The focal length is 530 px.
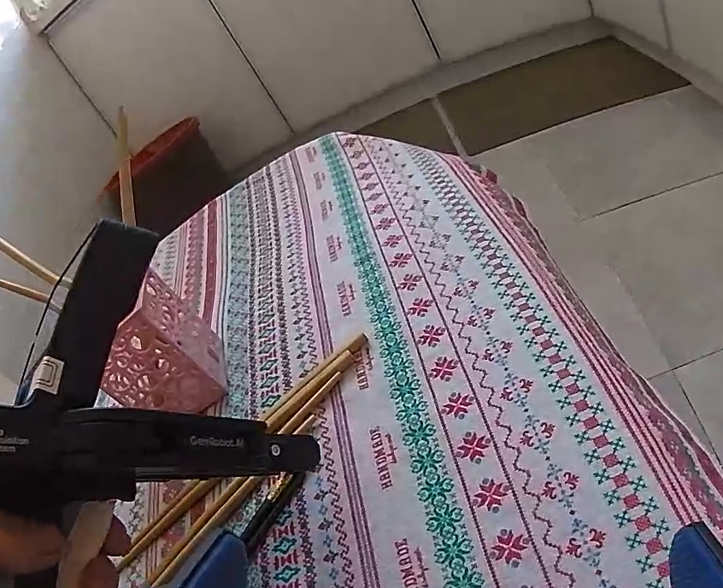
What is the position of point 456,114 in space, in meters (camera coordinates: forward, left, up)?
(1.148, -0.201, 0.414)

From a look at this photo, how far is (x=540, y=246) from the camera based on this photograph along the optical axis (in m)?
0.365

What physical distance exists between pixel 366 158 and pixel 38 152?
0.829 m

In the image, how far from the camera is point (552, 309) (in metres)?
0.283

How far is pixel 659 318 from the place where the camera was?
0.535 m

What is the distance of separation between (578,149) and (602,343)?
2.241ft

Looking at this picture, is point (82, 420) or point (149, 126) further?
point (149, 126)

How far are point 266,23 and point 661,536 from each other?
124.5 cm

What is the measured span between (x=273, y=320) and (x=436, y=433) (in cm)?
19.2

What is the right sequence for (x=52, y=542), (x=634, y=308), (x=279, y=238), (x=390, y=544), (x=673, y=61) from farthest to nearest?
(x=673, y=61)
(x=634, y=308)
(x=279, y=238)
(x=390, y=544)
(x=52, y=542)

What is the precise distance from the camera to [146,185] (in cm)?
104.3

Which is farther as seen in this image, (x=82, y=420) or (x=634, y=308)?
(x=634, y=308)

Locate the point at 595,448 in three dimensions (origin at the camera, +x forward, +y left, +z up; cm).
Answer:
(21.0, -10.3, -6.7)

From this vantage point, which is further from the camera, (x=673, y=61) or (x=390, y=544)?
(x=673, y=61)

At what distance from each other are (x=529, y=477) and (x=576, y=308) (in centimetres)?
12.0

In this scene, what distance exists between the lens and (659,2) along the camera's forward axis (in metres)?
0.744

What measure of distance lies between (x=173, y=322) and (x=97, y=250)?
0.600ft

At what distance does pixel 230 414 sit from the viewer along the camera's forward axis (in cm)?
36.0

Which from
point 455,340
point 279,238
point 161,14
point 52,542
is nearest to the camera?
point 52,542

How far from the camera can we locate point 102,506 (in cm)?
17.6

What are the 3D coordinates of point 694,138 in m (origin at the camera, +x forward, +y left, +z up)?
(0.729, -0.532, 0.287)

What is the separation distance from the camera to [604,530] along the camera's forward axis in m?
0.182

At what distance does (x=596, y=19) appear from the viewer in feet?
3.610
